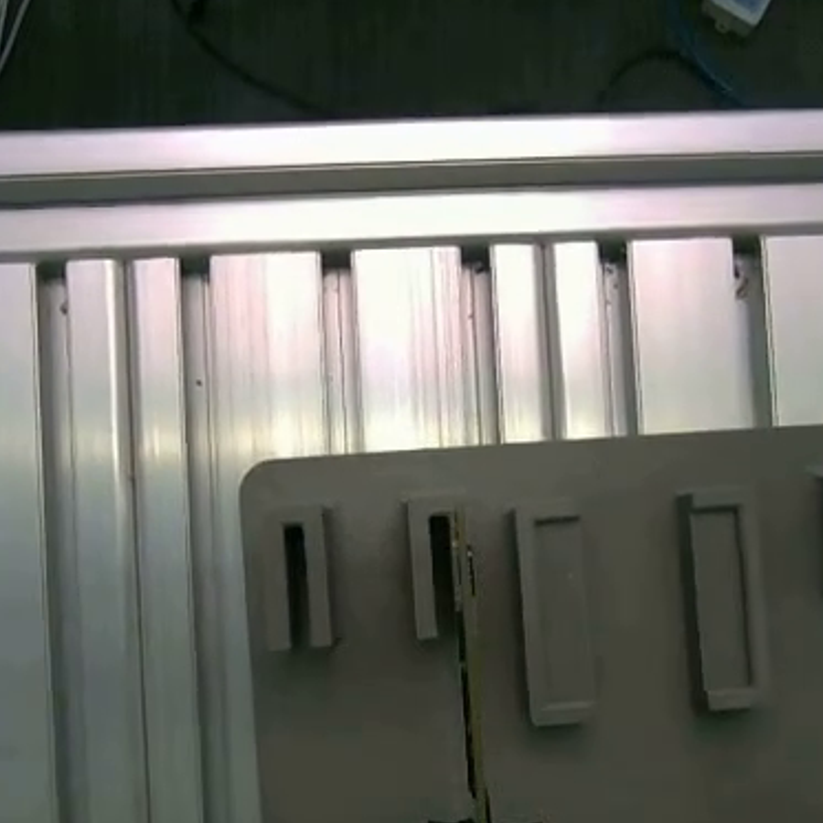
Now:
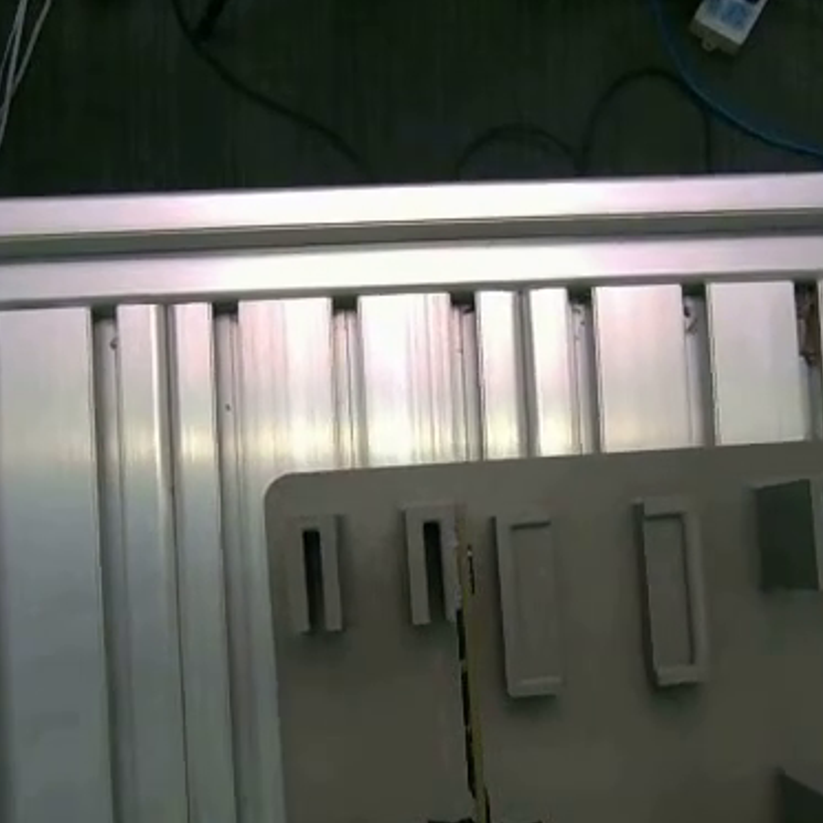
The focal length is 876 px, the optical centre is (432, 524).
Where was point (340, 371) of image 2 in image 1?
[331, 340]
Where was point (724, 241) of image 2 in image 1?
[781, 189]
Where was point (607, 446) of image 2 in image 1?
[645, 427]
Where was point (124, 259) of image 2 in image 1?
[78, 207]
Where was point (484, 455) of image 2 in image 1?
[500, 438]
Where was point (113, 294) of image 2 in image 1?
[62, 248]
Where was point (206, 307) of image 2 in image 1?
[172, 264]
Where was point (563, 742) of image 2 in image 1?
[595, 778]
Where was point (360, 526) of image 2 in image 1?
[354, 521]
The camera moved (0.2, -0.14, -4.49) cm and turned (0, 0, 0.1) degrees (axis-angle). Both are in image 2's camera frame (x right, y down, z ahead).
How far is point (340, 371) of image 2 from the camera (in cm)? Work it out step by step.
Same point in image 1: (331, 340)
Lens distortion: small
Without the rotation = (331, 340) rotated by (0, 0, -0.1) degrees = (331, 340)
Shift in y = 340 − 371 = -31 px
Pixels from centre = 340 − 524 = -184 px
Depth = (focal length × move down − pixels from centre × move ahead) / shift = (876 × (-0.14) − (-184) × (-4.49)) / (-31) = (-122.64 − 826.16) / (-31) = -948.8 / (-31) = 30.6 cm
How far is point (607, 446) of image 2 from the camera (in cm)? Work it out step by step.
Same point in image 1: (645, 427)
Lens distortion: small
Without the rotation = (645, 427) rotated by (0, 0, -0.1) degrees = (645, 427)
Shift in x = 645 − 607 = 38 px
Pixels from centre = 645 − 432 = 213 px
Depth = (focal length × move right − pixels from centre × move ahead) / shift = (876 × 0.2 − 213 × (-4.49)) / 38 = (175.2 − (-956.37)) / 38 = 1131.57 / 38 = 29.8 cm
